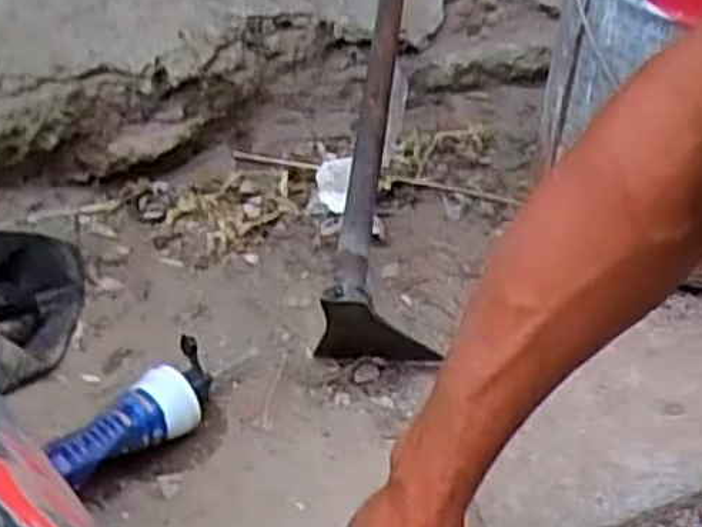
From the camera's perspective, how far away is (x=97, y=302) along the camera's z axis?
858mm

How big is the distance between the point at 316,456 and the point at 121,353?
21.4 cm

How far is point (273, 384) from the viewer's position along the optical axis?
0.759 meters

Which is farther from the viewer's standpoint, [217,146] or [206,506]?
[217,146]

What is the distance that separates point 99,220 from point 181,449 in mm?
324

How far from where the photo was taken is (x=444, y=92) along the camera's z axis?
1047mm

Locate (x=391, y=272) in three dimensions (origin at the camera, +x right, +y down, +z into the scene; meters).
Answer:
(0.040, 0.009, 0.858)

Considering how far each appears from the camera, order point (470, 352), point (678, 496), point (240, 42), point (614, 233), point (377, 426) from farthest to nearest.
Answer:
point (240, 42) → point (377, 426) → point (678, 496) → point (470, 352) → point (614, 233)

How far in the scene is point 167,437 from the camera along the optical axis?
70.6cm

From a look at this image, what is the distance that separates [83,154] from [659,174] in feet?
2.295

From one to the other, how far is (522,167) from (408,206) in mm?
141

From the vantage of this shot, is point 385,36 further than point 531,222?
Yes

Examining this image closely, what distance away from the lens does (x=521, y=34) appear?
3.476 feet

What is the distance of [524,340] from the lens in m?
0.411

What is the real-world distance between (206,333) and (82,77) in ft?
0.918

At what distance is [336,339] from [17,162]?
39.4 centimetres

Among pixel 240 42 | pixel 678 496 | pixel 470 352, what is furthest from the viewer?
pixel 240 42

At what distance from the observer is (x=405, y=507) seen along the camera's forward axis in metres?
0.466

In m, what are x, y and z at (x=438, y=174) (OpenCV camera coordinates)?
(0.097, -0.095, 0.982)

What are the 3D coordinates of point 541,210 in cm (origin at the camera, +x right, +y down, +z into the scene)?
(8.5, -2.4, 39.8)

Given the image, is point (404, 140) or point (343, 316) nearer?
point (343, 316)

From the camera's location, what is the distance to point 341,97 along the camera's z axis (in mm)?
1030

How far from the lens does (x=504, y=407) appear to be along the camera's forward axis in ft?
1.416
